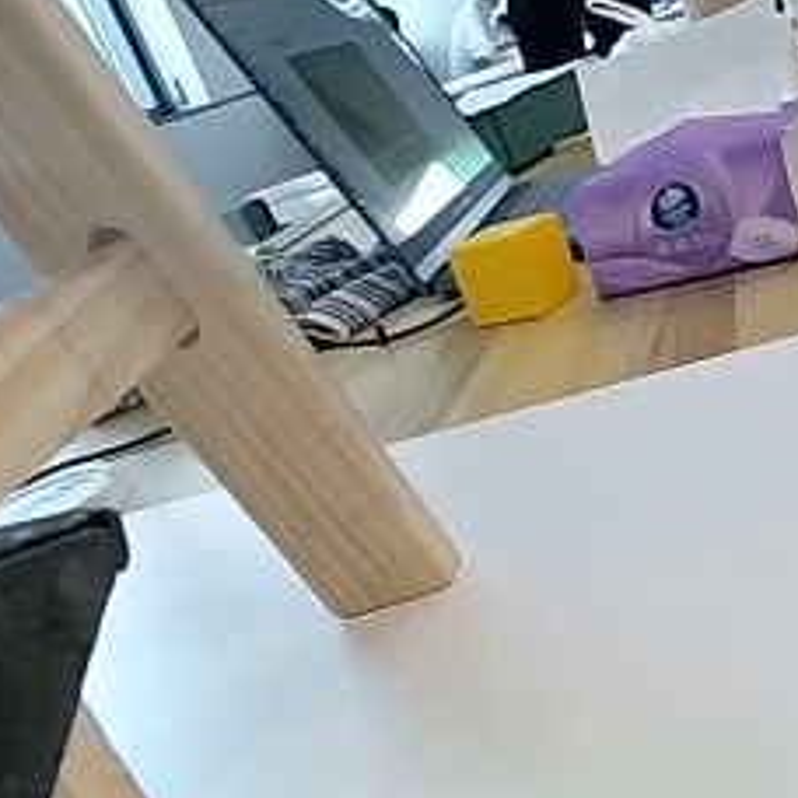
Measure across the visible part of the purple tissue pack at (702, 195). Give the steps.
Actual size ≈ 8.1 cm
Opposite edges: (686, 123), (720, 273)
Apparent size = √((720 − 686)² + (273 − 123)²) = 154 px
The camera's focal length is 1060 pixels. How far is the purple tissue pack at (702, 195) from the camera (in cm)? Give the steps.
Depth = focal length × actual size ÷ apparent size = 1060 × 8.1 ÷ 154 = 55.8 cm
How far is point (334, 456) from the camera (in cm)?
28.0
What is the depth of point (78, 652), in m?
0.094
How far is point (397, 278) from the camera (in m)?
0.790
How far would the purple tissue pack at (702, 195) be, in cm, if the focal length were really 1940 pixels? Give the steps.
Depth = focal length × actual size ÷ apparent size = 1940 × 8.1 ÷ 154 = 102.0 cm
